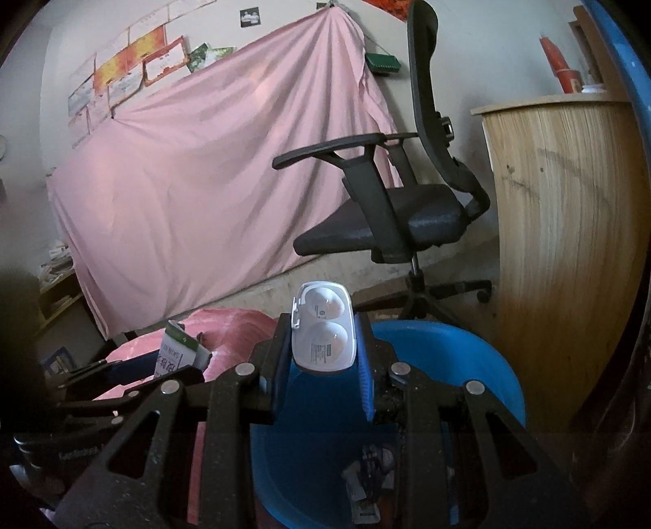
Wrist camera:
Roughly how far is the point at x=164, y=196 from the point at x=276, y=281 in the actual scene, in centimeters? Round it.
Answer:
Just about 70 centimeters.
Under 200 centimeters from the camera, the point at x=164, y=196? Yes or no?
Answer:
Yes.
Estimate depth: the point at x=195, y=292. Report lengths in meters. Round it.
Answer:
Roughly 1.15 meters from the viewpoint.
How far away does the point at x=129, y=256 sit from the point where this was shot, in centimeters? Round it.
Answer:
Maybe 102 centimeters.
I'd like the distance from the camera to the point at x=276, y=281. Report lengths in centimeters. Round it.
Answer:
122 centimeters from the camera.
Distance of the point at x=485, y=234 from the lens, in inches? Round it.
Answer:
Around 48 inches.
